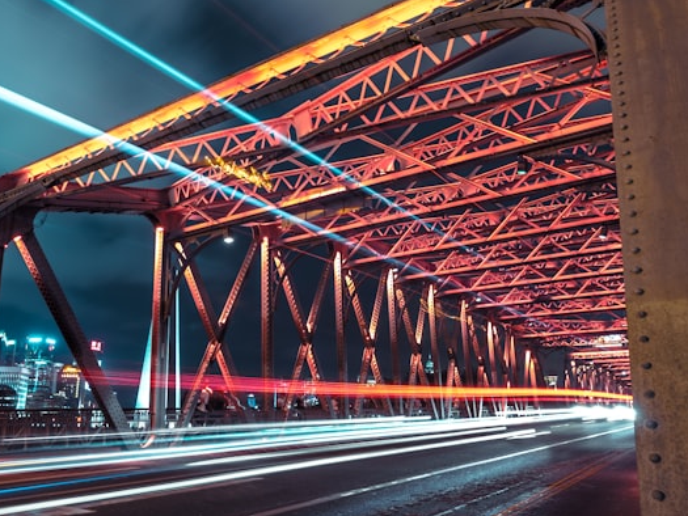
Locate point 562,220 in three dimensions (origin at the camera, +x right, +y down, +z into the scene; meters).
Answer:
(8.90, -1.59, 24.15)

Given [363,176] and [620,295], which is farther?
[620,295]

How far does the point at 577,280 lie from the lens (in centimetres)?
3840

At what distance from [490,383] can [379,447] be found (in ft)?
99.7

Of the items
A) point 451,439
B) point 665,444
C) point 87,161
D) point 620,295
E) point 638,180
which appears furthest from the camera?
point 620,295

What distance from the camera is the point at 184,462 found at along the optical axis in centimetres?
1470

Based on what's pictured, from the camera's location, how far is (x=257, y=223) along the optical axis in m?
21.3

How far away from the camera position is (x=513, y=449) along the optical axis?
2008 cm

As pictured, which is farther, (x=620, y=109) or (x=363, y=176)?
(x=363, y=176)

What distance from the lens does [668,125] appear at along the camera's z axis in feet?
10.8

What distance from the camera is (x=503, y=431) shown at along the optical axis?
35234mm

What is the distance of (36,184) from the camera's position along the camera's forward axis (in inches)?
574

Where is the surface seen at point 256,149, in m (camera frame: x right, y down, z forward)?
(-2.35, -2.82, 14.11)

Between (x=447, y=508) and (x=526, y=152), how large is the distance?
410 inches

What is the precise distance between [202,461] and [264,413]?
649 cm

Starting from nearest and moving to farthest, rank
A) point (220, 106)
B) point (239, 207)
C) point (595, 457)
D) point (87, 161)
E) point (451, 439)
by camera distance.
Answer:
point (220, 106) → point (87, 161) → point (595, 457) → point (239, 207) → point (451, 439)

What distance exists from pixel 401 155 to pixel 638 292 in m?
14.0

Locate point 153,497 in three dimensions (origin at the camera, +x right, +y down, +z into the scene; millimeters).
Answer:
(-3214, 3987, 8985)

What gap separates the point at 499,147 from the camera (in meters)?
16.1

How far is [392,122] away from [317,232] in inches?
429

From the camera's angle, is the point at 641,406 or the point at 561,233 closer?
the point at 641,406

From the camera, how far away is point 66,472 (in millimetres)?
12520

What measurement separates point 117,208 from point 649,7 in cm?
1718
